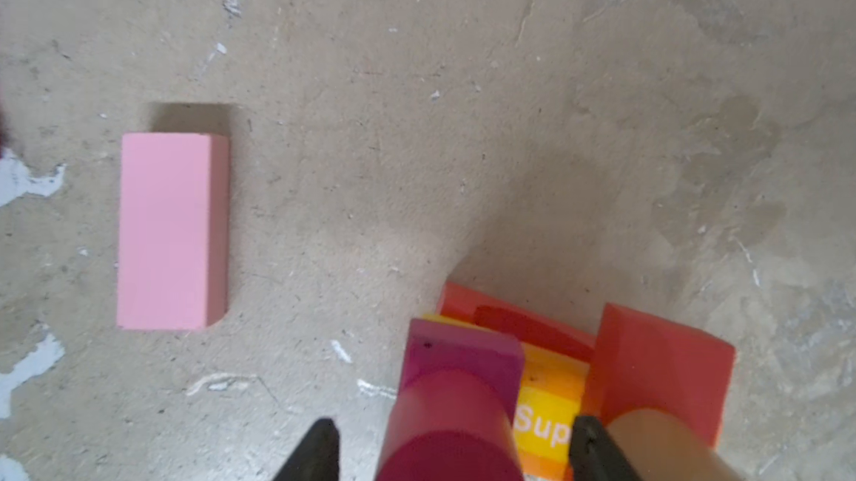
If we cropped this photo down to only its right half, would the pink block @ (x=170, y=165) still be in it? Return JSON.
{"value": "no"}
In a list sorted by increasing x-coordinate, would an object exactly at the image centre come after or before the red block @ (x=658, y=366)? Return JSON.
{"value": "before"}
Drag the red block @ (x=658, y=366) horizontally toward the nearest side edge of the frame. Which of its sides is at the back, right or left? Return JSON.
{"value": "left"}
